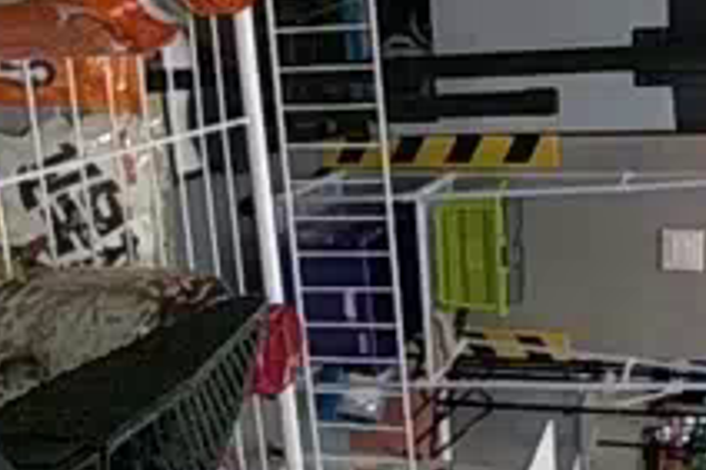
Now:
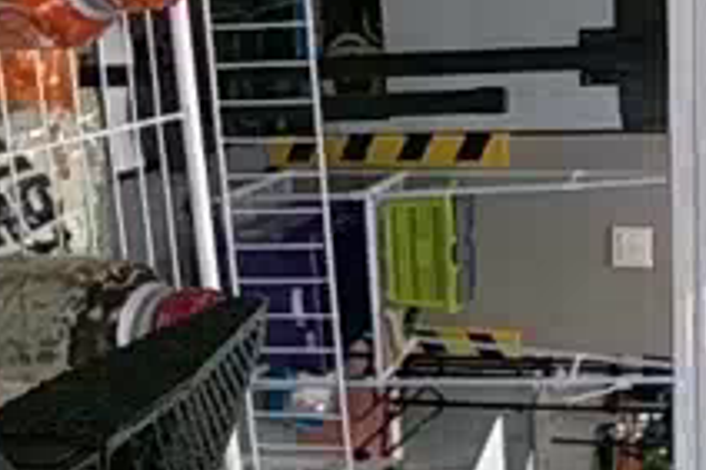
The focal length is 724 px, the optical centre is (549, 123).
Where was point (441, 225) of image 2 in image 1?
[490, 226]
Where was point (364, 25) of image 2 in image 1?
[412, 26]
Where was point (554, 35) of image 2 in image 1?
[606, 34]
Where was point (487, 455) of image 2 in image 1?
[539, 457]
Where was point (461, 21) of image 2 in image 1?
[509, 22]
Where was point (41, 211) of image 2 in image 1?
[110, 217]
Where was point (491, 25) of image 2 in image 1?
[539, 25]
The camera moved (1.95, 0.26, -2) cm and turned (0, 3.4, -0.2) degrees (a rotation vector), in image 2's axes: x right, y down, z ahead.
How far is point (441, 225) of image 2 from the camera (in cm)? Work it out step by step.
Same point in image 1: (490, 226)
Lens distortion: small
With the camera's turn undone = (490, 226) rotated by (0, -3.4, 0.2) degrees = (446, 226)
Disparity in x = 446 − 441 = 5 px, too small to triangulate
Depth ≈ 192.6 cm
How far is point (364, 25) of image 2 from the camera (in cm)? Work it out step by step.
Same point in image 1: (412, 26)
Lens distortion: small
With the camera's turn undone = (412, 26) rotated by (0, -3.4, 0.2) degrees = (367, 24)
Disparity in x = 367 − 364 = 3 px, too small to triangulate
Depth ≈ 224.7 cm
